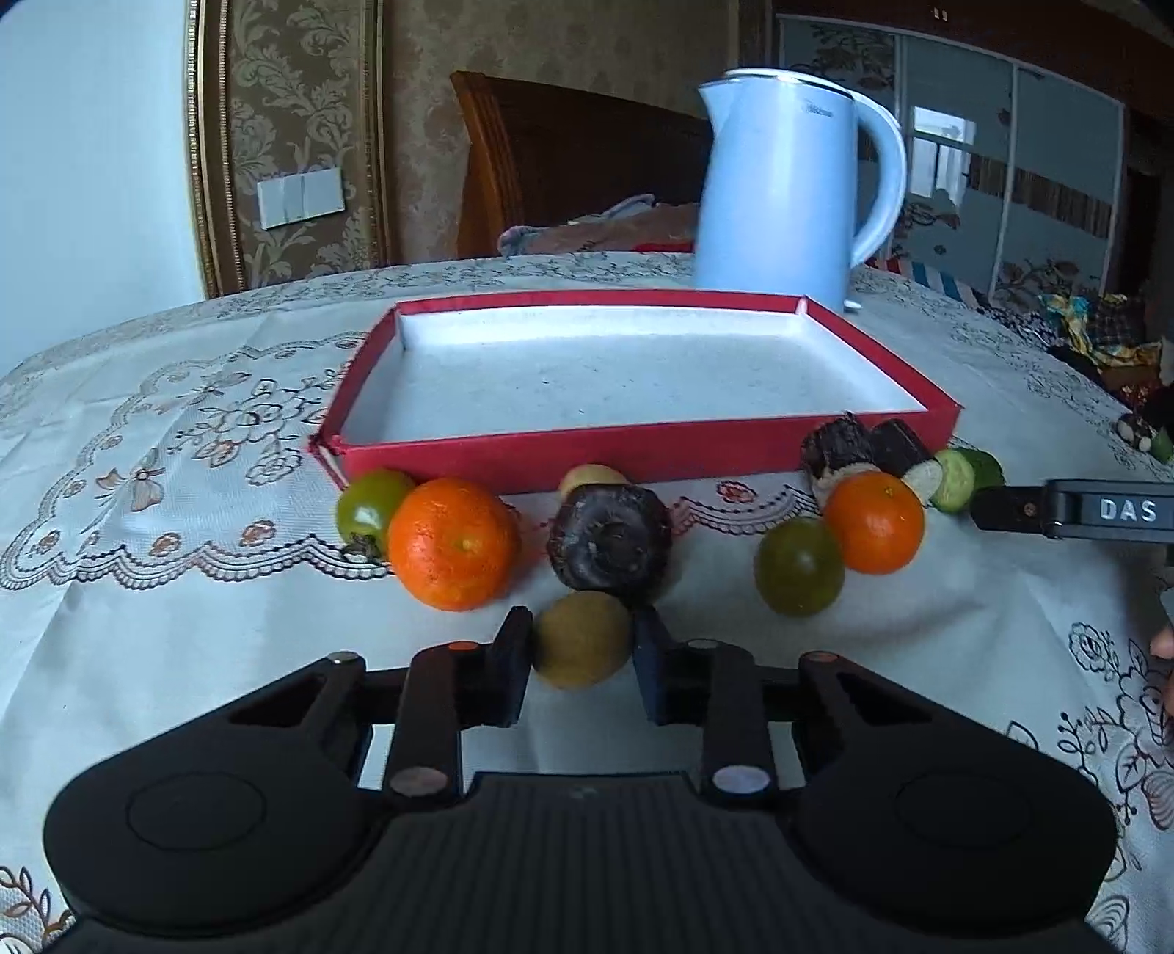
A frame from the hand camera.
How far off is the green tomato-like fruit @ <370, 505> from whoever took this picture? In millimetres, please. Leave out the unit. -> 187
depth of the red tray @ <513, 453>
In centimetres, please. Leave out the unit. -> 22
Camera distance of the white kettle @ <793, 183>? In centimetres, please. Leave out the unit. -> 38
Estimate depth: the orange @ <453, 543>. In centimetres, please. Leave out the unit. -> 17
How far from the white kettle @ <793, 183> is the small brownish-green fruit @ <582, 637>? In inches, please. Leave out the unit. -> 17
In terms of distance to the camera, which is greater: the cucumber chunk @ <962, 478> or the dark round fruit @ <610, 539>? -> cucumber chunk
